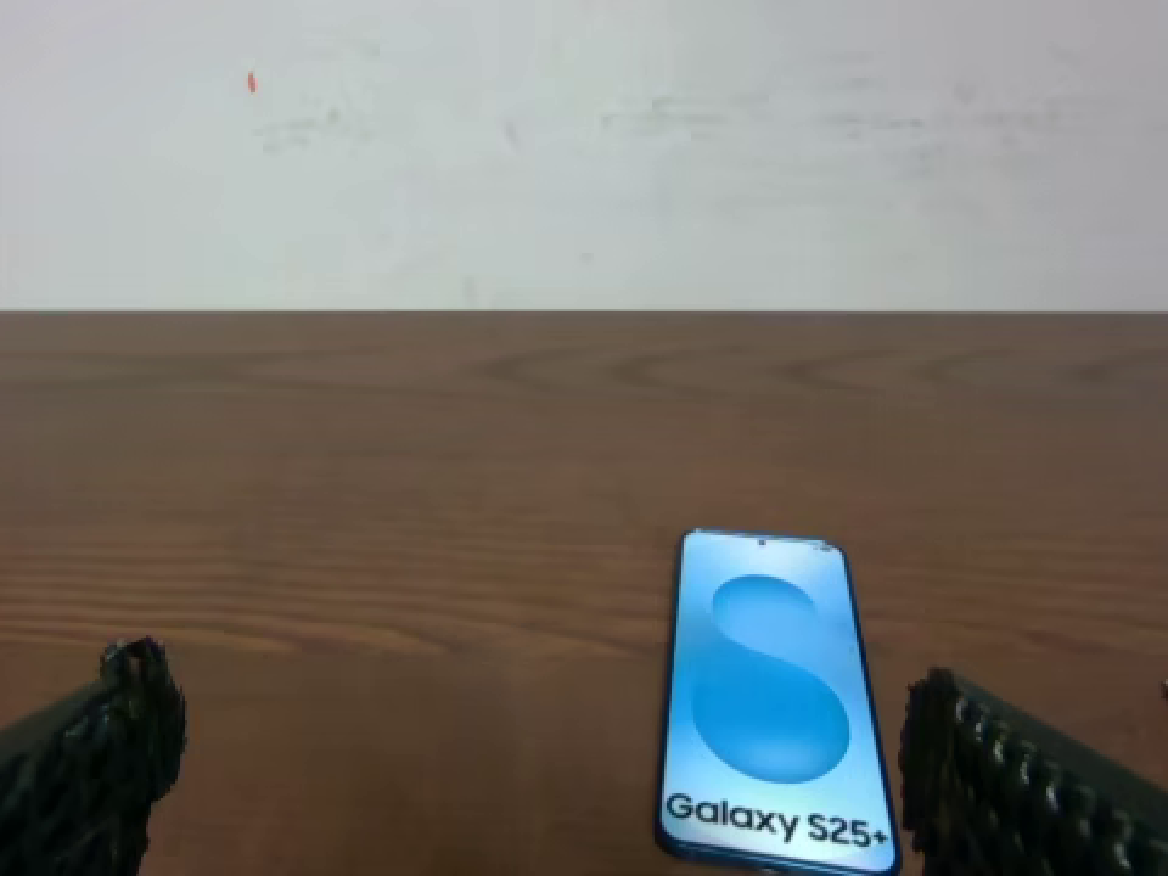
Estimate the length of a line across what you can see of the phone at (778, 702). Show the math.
Real span ≈ 7.3 cm
Endpoints: (667, 694), (871, 710)
Apparent span = √((871 − 667)² + (710 − 694)²) = 205 px
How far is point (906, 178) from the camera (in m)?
0.56
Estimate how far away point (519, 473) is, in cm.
42.6
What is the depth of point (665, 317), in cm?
60.0
